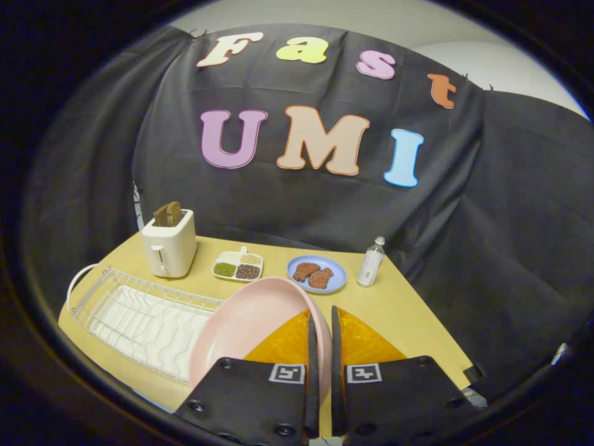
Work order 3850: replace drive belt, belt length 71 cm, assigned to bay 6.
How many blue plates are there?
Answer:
There is one blue plate.
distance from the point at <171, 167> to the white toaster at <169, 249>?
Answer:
56.7 cm
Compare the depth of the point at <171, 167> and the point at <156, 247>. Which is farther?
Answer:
the point at <171, 167>
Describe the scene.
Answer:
A gripper with two black and orange fingers reaches over a light wooden table holding kitchen items such as a toaster, a dish rack, plates of food and a bottle. Behind the table hangs a black cloth decorated with large colourful letters.
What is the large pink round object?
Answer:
A pink bowl or pan
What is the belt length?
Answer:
71 cm
